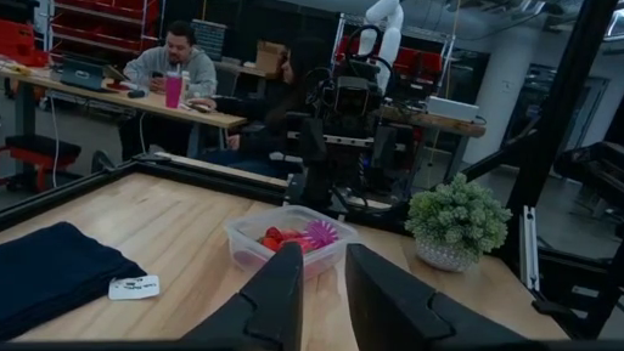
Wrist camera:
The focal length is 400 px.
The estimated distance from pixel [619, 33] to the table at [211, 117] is 520 centimeters.
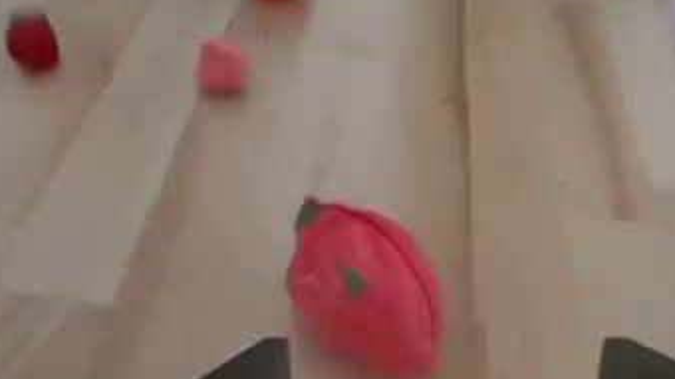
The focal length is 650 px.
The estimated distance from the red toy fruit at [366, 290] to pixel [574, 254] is 12 centimeters.
